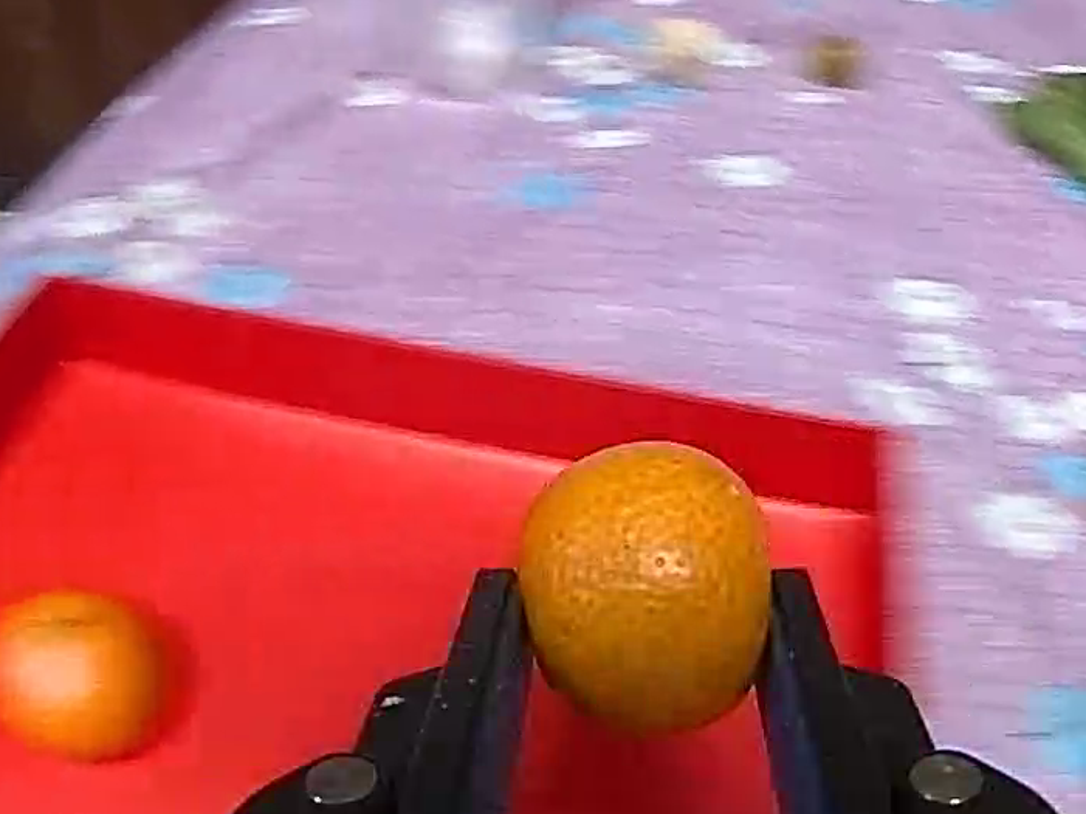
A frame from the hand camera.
* **the orange at column 642, row 551 width:** 28 millimeters
* **the orange at column 642, row 551 range from camera:** 102 millimeters
* **the red tray at column 298, row 495 ↔ the orange at column 642, row 551 distance:** 150 millimeters
